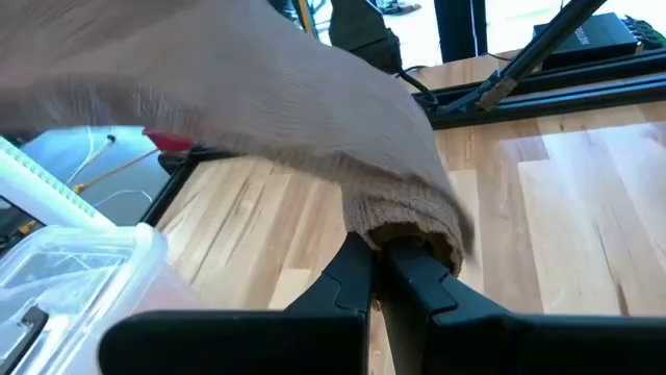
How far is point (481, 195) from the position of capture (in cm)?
36.9

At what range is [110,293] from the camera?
0.227 m

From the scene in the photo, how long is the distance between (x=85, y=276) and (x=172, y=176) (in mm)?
374

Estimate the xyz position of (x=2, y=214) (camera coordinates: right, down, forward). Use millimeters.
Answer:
(-2623, 181, 2624)

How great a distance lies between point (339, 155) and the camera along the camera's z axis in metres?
0.103

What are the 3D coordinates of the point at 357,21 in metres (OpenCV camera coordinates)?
(0.028, -0.219, 0.433)

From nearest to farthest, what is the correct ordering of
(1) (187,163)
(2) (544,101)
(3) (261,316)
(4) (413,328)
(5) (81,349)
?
(3) (261,316)
(4) (413,328)
(5) (81,349)
(2) (544,101)
(1) (187,163)

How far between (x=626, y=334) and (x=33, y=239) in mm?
408

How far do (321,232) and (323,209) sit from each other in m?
0.038

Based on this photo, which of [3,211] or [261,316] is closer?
[261,316]

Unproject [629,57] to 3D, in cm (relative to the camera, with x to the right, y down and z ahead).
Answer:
(35.6, -16.1, 40.4)

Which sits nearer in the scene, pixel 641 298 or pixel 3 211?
pixel 641 298

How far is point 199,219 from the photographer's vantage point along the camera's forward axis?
52.0cm

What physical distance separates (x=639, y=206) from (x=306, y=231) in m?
0.337

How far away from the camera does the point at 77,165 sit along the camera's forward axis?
2886 mm

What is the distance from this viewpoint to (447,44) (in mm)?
784

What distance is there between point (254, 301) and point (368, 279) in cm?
33.9

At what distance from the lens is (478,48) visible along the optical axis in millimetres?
785

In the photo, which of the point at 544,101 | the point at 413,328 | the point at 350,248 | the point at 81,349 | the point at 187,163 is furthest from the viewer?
the point at 187,163

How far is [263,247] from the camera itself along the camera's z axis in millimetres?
432

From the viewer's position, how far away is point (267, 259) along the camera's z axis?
41.5 cm

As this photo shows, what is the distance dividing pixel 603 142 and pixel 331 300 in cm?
41.9

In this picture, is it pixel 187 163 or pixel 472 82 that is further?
pixel 187 163
